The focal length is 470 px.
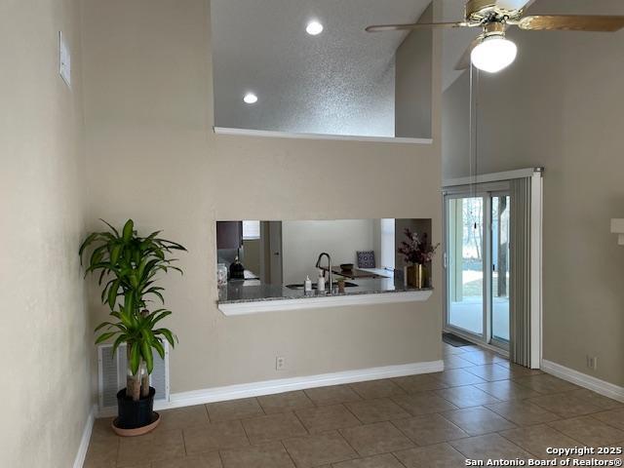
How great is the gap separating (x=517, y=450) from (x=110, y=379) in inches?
118

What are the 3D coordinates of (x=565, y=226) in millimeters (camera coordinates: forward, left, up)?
(4457, -2393, 69)

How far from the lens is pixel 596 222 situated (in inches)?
164

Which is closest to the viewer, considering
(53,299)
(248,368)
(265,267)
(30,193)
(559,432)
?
(30,193)

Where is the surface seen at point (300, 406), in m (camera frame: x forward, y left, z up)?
(3.90, 0.09, -1.42)

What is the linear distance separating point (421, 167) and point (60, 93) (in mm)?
3154

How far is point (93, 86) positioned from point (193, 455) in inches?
110

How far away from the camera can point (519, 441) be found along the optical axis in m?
3.25

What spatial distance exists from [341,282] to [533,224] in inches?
79.8

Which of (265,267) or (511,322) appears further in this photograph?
(265,267)

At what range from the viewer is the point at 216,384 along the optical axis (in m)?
4.02

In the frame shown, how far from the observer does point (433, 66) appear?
4543 mm

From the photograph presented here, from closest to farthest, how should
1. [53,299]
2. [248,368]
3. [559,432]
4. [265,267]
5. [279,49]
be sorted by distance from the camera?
[53,299]
[559,432]
[248,368]
[279,49]
[265,267]

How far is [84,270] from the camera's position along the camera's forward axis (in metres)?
3.40

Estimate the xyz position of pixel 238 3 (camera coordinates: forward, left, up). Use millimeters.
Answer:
(4309, 670, 2100)

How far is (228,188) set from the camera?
399 cm

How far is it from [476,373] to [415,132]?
8.22 ft

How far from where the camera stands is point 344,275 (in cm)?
704

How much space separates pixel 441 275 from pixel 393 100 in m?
2.55

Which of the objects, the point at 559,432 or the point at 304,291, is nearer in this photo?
the point at 559,432

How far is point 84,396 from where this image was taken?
3273 mm

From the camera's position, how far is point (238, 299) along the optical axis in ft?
13.2

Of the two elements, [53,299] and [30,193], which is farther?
[53,299]
